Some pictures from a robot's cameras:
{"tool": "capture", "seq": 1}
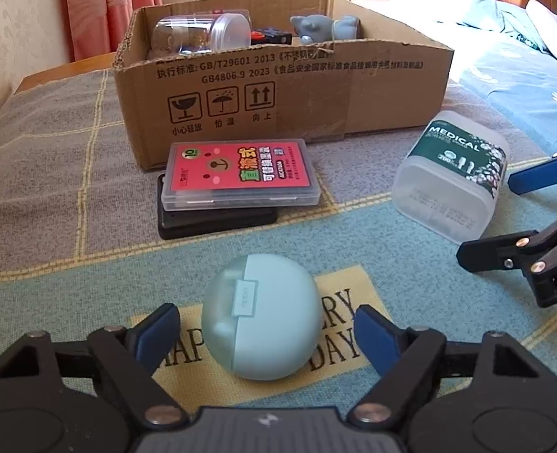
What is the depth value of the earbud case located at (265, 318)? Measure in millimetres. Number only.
138
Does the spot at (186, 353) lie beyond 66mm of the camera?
Yes.
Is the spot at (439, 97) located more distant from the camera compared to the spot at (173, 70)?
Yes.
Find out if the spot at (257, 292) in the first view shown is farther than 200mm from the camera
No.
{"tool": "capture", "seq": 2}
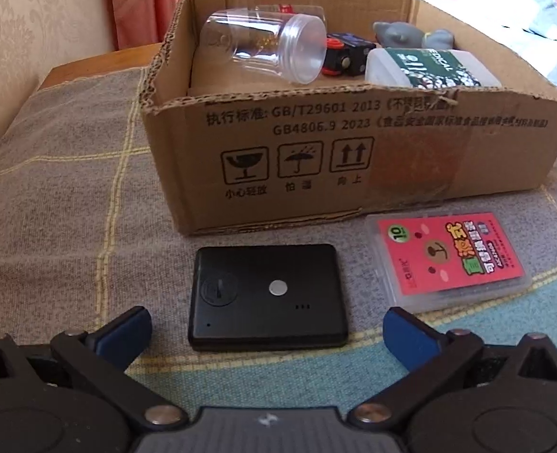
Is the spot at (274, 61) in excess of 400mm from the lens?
No.
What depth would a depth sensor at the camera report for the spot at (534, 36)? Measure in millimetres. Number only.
950
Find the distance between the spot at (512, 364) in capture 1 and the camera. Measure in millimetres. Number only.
75
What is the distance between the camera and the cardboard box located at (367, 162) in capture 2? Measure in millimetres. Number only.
164
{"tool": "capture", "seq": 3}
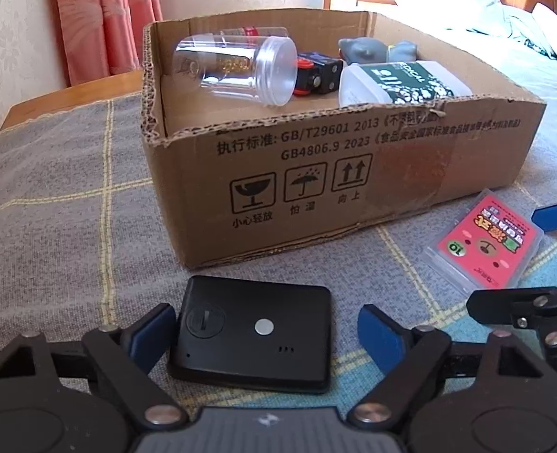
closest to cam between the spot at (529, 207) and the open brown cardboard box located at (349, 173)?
open brown cardboard box located at (349, 173)
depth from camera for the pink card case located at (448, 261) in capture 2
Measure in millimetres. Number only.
164
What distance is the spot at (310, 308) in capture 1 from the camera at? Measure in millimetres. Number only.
143
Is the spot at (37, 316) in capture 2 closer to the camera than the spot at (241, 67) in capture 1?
Yes.
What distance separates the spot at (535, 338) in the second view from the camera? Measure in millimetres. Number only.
78
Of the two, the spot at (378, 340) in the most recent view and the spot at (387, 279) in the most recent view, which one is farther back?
spot at (387, 279) in the most recent view
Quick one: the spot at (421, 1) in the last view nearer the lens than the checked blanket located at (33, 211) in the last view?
No.
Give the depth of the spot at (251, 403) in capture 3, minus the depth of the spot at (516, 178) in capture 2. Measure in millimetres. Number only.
-61
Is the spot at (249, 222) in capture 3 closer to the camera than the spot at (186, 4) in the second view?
Yes.
